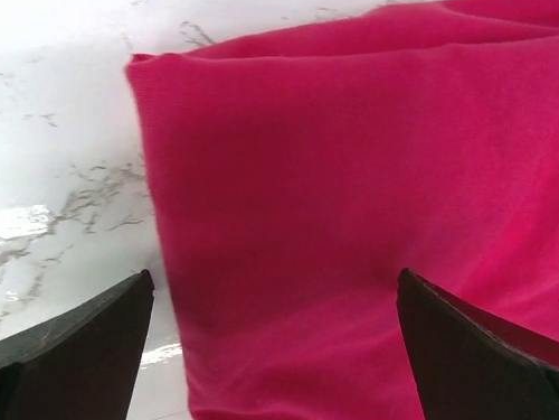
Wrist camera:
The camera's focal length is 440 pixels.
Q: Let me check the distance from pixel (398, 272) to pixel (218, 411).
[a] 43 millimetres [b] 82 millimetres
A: b
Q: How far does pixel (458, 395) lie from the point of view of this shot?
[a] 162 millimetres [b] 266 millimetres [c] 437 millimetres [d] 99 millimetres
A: d
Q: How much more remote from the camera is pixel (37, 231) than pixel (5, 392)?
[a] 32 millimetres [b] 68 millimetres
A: b
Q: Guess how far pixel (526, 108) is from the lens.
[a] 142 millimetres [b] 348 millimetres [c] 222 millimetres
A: a
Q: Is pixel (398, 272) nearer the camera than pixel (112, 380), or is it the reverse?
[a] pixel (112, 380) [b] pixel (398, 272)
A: a
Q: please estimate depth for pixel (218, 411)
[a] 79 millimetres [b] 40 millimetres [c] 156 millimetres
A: c
